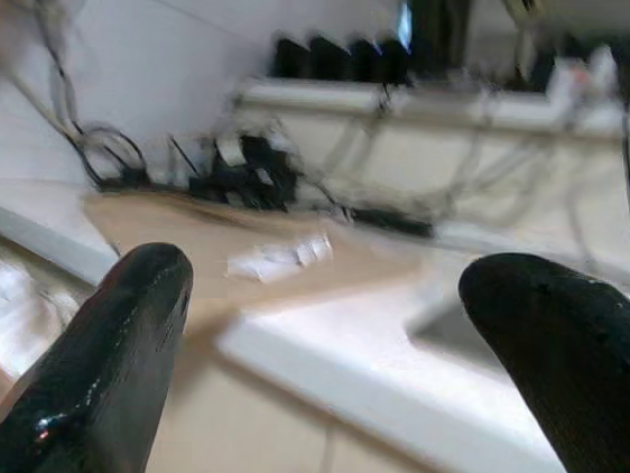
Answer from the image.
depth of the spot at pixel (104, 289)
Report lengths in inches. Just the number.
3.0

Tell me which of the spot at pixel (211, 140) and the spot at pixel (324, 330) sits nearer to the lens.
spot at pixel (324, 330)

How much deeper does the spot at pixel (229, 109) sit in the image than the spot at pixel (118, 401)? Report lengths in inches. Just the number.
37.7

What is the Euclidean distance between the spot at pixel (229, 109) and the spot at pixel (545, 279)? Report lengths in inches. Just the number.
39.8

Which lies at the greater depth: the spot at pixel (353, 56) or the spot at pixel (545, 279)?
spot at pixel (353, 56)

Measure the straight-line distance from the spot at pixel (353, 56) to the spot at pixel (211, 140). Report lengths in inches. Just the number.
14.2

